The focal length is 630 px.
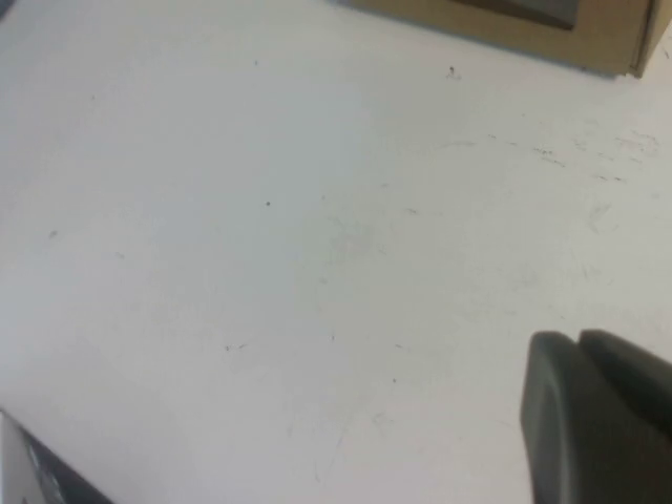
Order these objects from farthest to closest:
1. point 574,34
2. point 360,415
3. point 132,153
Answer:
point 132,153
point 574,34
point 360,415

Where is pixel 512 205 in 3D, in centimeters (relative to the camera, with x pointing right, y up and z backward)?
(13.7, 4.5, -46.9)

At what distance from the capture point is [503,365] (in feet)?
1.356

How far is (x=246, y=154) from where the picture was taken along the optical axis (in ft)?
1.816

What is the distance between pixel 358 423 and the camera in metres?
0.417

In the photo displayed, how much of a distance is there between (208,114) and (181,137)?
0.107 ft

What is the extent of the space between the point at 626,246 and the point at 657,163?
0.074m

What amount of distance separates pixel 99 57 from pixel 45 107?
0.248ft

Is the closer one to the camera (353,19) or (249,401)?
(249,401)

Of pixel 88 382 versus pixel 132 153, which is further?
pixel 132 153

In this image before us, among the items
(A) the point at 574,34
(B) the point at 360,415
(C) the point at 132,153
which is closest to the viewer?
(B) the point at 360,415

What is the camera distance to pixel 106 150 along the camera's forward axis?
59.5 centimetres

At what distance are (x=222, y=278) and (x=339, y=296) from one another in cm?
9.8

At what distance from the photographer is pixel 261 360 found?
17.95 inches

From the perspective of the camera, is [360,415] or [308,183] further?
[308,183]

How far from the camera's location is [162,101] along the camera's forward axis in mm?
608

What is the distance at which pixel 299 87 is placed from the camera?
0.575 metres

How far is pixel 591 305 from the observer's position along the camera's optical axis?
0.419 m

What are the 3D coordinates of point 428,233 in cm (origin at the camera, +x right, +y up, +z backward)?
(7.7, 2.4, -47.5)

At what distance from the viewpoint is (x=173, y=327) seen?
48.7 centimetres

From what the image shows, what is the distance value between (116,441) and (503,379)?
0.270 m

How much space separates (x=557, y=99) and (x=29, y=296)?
458mm

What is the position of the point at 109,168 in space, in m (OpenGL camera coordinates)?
(-0.199, 0.089, -0.584)
